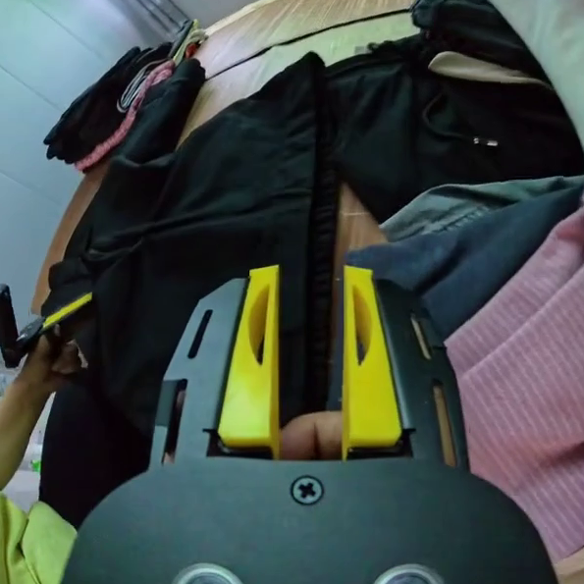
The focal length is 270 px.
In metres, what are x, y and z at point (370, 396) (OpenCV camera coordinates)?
(0.021, 0.028, 0.069)

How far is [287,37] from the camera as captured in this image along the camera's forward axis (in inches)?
20.79

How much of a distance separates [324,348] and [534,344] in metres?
0.17

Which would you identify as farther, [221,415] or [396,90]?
[396,90]

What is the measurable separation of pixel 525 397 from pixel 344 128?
0.33 metres

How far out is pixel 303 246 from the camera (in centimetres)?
28.9

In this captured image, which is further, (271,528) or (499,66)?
(499,66)

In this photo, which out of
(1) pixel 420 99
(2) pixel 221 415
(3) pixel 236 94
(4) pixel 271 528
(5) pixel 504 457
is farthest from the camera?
(3) pixel 236 94

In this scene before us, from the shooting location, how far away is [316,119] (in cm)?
33.0

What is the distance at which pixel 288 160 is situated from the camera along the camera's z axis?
1.094 feet

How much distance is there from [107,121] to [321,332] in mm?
1081

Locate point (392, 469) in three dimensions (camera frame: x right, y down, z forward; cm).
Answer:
(2.0, 3.7, 4.7)

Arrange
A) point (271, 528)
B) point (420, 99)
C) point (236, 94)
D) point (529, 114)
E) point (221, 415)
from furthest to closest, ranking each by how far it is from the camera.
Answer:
point (236, 94)
point (420, 99)
point (529, 114)
point (221, 415)
point (271, 528)

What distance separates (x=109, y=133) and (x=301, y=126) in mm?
936

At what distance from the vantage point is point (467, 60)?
215 millimetres

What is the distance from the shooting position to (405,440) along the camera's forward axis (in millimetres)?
60

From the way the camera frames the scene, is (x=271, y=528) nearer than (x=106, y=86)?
Yes

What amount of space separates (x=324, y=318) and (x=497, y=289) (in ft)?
0.51

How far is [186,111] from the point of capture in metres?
0.60

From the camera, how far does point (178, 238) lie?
1.237 feet

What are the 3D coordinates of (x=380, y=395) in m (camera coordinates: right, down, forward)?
(0.023, 0.028, 0.068)

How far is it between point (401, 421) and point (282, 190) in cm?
30.7

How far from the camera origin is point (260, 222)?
0.32m
